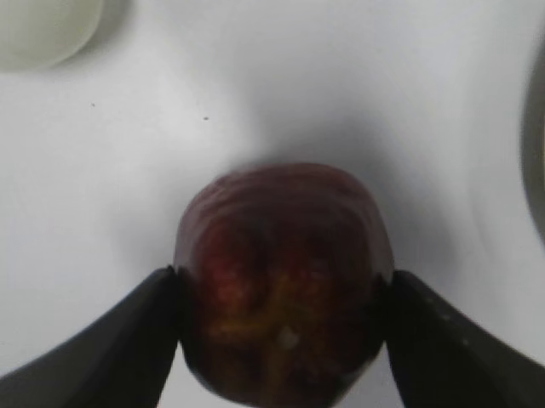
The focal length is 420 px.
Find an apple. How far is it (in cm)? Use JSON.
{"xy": [284, 259], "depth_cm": 9.5}
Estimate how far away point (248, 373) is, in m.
0.097
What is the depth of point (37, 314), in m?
0.170
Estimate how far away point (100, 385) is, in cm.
7.1
